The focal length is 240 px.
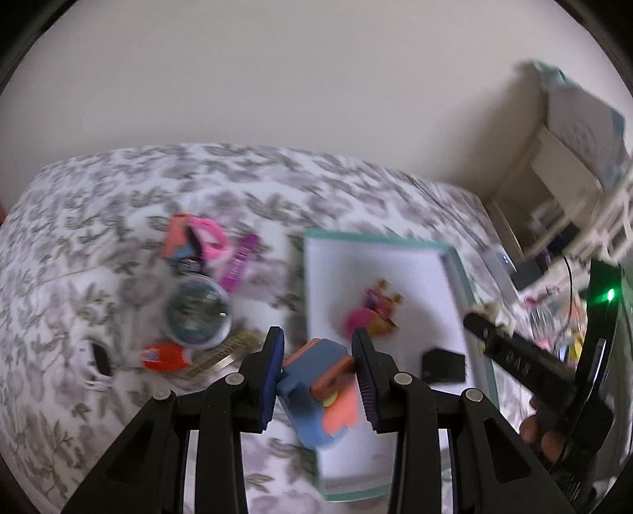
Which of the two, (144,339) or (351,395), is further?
(144,339)

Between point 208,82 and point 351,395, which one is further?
point 208,82

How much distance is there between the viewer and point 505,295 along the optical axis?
0.340m

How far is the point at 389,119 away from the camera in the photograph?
39.5 cm

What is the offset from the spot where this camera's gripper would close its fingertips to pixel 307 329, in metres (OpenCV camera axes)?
(-0.009, 0.026, 0.122)

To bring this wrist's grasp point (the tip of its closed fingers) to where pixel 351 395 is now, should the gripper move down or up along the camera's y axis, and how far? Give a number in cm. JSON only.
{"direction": "down", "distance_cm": 2.7}

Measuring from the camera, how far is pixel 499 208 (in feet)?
1.643

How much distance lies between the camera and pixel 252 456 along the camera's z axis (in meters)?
0.174

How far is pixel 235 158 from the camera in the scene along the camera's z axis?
0.388 metres

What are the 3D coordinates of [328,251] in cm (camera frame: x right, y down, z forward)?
(1.7, -2.6, 31.0)

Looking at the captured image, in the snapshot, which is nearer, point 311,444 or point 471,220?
point 311,444

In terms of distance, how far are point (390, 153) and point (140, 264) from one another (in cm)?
49.3

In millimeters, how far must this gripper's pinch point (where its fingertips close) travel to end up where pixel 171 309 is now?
147

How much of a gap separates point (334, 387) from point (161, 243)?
288mm

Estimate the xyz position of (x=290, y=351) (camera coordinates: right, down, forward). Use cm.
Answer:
(-2.6, 8.2, 23.9)

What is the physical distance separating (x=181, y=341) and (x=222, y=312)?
0.162 ft

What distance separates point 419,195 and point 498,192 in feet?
1.045

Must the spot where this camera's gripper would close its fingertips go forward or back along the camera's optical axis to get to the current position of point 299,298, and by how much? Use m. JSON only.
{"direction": "forward", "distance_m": 0.142}

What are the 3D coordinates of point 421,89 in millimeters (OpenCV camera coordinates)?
(202, -349, 335)

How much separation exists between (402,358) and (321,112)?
428mm

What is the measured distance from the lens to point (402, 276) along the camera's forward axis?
313 mm

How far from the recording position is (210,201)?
32.2 centimetres

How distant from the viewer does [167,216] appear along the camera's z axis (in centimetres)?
29.9

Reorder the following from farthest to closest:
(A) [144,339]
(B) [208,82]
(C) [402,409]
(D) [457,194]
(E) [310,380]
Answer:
1. (D) [457,194]
2. (B) [208,82]
3. (A) [144,339]
4. (E) [310,380]
5. (C) [402,409]

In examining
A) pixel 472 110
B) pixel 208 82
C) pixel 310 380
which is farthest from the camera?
pixel 472 110

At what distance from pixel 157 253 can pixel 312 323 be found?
21.5 centimetres

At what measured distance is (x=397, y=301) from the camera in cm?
25.9
